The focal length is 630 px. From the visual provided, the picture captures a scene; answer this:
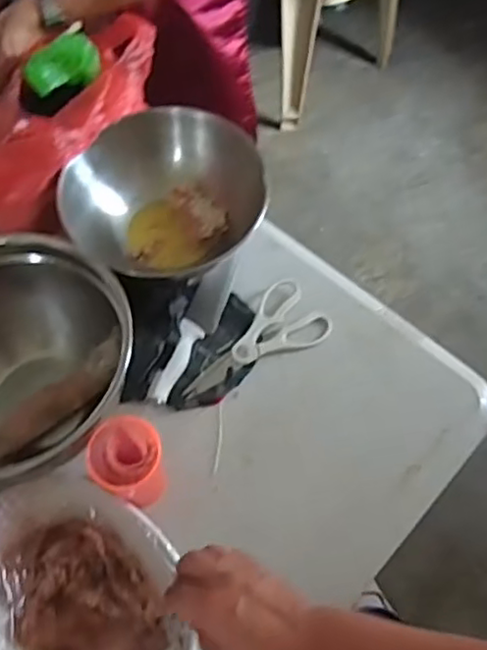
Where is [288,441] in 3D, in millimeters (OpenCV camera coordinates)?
(49, 129, 702)

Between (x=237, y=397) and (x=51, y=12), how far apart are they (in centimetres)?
57.1

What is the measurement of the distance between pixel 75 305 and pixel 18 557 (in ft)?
0.846

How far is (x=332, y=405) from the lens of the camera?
2.354 ft

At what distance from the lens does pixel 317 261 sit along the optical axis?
31.22 inches

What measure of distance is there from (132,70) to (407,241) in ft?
3.485

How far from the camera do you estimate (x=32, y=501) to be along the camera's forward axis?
620mm

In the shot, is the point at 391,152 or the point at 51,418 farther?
the point at 391,152

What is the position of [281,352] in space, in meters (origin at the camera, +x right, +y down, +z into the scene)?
(0.043, 0.033, 0.732)

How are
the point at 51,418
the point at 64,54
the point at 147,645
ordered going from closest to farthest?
1. the point at 147,645
2. the point at 51,418
3. the point at 64,54

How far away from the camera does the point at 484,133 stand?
1813 millimetres

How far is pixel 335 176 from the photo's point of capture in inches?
72.32

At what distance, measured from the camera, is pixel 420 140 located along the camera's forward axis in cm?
184.8

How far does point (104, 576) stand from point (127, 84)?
1.882 feet

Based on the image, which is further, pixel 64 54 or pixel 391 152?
pixel 391 152

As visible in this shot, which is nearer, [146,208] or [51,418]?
[51,418]

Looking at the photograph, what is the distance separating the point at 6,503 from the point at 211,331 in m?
0.287

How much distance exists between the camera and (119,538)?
61.3cm

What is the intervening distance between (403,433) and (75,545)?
36.2cm

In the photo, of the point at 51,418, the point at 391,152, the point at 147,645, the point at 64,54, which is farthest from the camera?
the point at 391,152

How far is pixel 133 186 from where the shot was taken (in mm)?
839

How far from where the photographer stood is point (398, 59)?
2166 millimetres

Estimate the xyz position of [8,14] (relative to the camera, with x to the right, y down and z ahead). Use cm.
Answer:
(-30.9, -40.7, 82.1)
